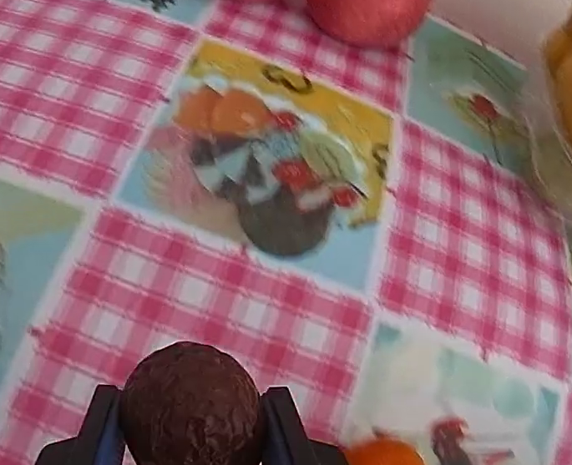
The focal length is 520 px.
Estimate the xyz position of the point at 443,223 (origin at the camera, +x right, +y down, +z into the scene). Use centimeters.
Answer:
(8.2, -0.5, 25.6)

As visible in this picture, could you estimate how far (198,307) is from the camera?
0.20 metres

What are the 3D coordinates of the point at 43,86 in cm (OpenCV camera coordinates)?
(-11.6, -7.4, 22.4)

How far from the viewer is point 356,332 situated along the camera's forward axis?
0.704ft

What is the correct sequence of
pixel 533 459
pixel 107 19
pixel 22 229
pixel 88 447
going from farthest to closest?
pixel 107 19, pixel 533 459, pixel 22 229, pixel 88 447

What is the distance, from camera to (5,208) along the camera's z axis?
7.62 inches

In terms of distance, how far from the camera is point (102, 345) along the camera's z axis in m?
0.18

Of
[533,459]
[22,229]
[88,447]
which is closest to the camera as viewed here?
[88,447]

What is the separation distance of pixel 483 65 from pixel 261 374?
0.28m

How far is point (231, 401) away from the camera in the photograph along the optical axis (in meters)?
0.10

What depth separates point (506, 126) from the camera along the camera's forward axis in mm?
324

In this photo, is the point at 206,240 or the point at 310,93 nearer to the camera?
the point at 206,240

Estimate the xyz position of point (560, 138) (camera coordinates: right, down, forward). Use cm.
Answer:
(15.1, -5.2, 24.7)

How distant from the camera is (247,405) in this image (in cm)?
10.5

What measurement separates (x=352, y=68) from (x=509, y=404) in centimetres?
20.6

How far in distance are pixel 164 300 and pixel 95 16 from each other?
6.71 inches

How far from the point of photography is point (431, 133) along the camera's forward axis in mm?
291

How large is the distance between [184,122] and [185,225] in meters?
0.06

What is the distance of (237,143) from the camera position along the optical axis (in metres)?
0.24

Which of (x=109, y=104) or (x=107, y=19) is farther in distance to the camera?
(x=107, y=19)

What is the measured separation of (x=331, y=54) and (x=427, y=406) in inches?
8.12

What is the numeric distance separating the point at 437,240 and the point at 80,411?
0.18 m
